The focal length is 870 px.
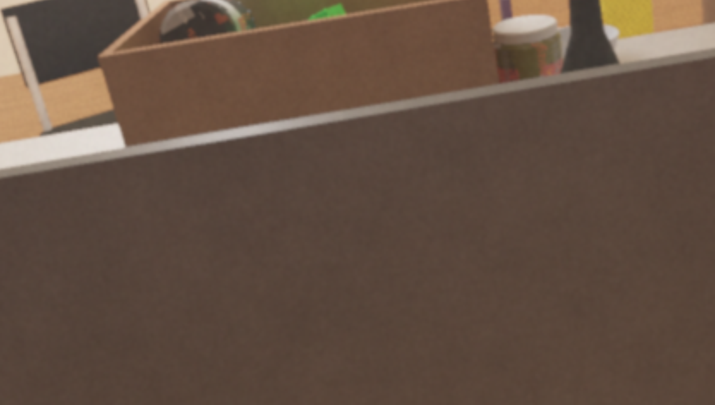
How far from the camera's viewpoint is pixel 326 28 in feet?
2.75

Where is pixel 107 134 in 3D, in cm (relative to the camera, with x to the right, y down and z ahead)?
(-38.3, -10.6, 138.1)

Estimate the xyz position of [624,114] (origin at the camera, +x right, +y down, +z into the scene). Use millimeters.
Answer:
(192, -63, 611)

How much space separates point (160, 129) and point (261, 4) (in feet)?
0.88

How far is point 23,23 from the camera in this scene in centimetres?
268.2

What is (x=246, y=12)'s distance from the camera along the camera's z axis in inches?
40.71

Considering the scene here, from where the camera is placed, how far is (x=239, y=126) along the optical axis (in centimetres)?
88.4

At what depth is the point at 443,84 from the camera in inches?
33.72

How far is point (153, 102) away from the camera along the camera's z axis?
87.7cm

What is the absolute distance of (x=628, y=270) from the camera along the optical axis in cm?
66.4

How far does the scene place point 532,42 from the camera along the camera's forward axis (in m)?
1.01

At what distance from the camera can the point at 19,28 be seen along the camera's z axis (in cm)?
268.3

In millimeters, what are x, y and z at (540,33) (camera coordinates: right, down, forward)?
(217, -200, 1011)
